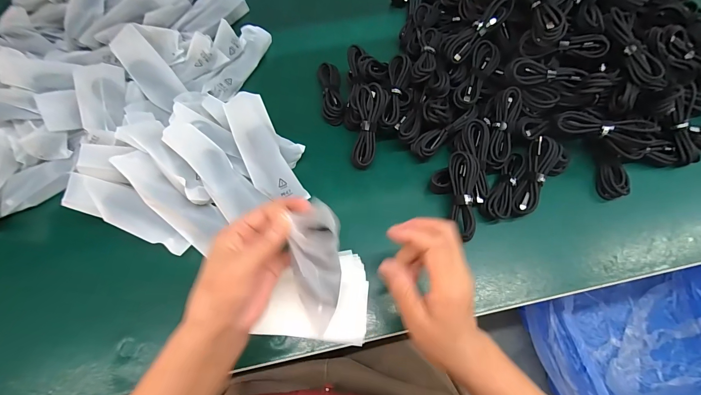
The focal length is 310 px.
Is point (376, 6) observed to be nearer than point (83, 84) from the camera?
No

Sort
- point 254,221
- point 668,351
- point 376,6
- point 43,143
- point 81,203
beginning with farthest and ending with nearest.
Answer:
point 668,351 > point 376,6 > point 43,143 > point 81,203 > point 254,221

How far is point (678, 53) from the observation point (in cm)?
47.1

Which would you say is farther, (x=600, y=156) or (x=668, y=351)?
(x=668, y=351)

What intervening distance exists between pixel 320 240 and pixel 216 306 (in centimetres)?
9.9

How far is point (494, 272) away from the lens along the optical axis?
0.390 metres

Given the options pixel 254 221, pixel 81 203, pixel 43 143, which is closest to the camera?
pixel 254 221

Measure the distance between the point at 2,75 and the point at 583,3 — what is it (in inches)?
31.19

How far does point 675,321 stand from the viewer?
107.5 cm

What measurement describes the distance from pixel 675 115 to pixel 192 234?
66.1 cm

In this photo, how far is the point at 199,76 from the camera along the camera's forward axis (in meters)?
0.482

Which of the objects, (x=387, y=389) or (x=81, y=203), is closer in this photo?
(x=81, y=203)

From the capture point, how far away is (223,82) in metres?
0.482

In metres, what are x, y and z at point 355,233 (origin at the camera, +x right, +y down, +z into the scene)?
(0.007, 0.047, 0.415)

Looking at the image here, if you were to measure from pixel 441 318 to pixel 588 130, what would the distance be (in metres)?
0.334

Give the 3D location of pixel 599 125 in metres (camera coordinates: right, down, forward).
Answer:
(0.320, -0.092, 0.405)

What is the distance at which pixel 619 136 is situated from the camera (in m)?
0.398

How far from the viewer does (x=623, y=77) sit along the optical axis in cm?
43.3

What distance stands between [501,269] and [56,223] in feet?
2.067

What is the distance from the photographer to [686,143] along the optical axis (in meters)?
0.430

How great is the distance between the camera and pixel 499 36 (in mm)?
466

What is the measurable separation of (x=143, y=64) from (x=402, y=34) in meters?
0.396

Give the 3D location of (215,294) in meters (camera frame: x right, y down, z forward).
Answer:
(-0.105, 0.075, 0.245)
